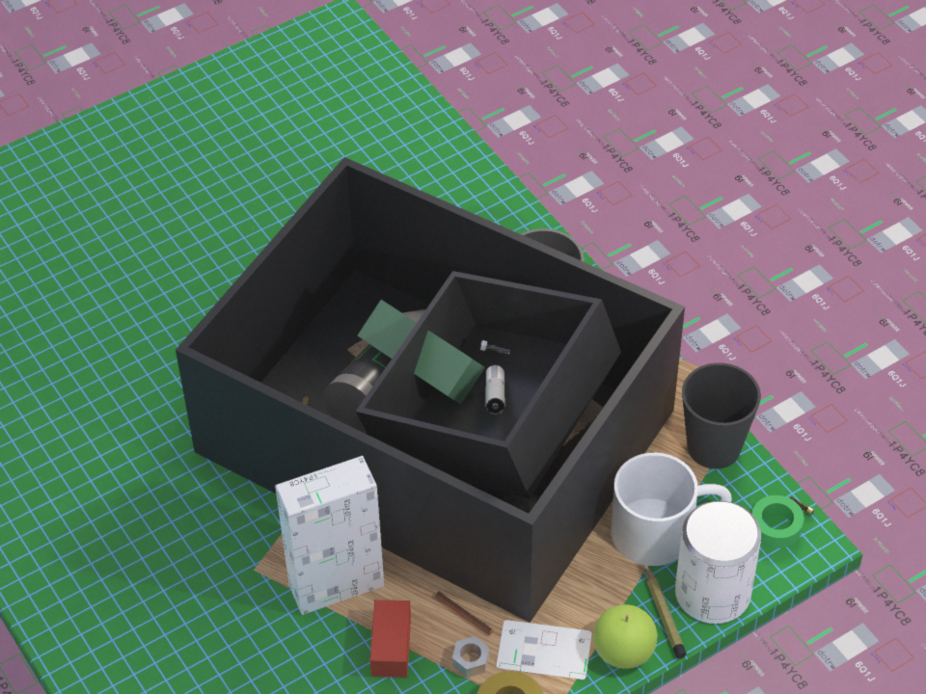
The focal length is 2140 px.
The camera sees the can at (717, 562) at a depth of 199 cm.
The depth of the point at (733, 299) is 345 cm.
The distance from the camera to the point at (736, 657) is 303 cm.
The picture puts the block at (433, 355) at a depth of 211 cm.
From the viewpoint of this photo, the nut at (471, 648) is 205 cm away.
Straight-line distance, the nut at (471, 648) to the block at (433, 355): 29 cm.
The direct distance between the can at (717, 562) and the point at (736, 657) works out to 108 cm.
